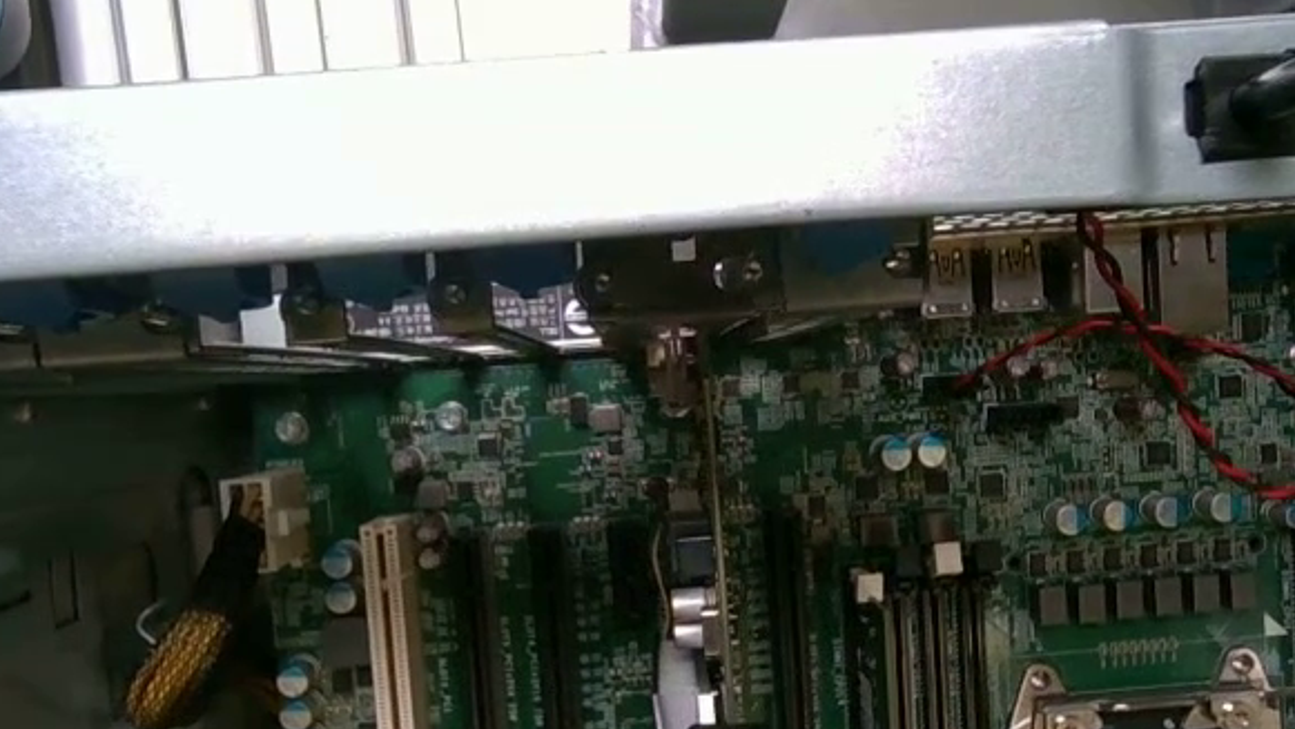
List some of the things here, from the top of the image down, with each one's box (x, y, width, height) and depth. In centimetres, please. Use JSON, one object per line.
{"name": "blue silver capacitor", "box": [319, 540, 42, 42], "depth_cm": 22.3}
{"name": "blue silver capacitor", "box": [276, 653, 43, 47], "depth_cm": 22.3}

